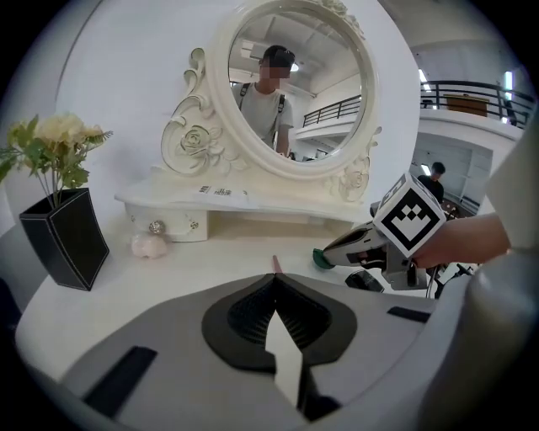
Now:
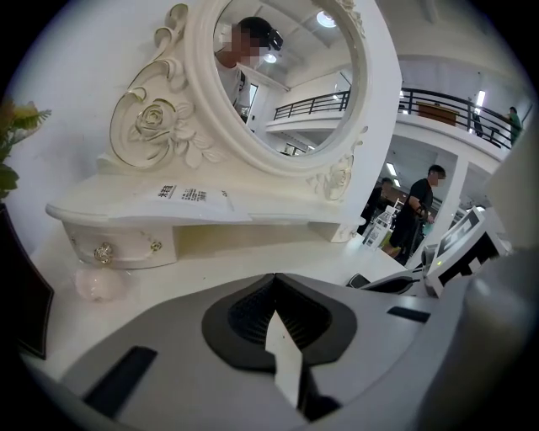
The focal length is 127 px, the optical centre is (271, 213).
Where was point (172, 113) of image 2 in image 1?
[206, 135]
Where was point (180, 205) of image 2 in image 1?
[211, 197]
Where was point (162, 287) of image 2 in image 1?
[194, 254]
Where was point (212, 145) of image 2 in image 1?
[237, 157]
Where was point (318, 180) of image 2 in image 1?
[333, 182]
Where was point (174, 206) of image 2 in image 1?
[207, 198]
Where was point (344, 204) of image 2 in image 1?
[363, 205]
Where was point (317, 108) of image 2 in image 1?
[345, 111]
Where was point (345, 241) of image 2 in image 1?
hidden
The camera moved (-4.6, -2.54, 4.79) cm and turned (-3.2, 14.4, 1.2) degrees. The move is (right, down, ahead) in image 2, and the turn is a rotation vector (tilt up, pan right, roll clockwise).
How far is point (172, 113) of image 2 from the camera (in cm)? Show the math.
In image 1: (206, 135)
Lens distortion: too large to triangulate
Depth by eye ≈ 13.3 cm
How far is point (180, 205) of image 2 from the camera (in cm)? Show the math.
In image 1: (211, 197)
Lens distortion: too large to triangulate
Depth by eye ≈ 11.7 cm
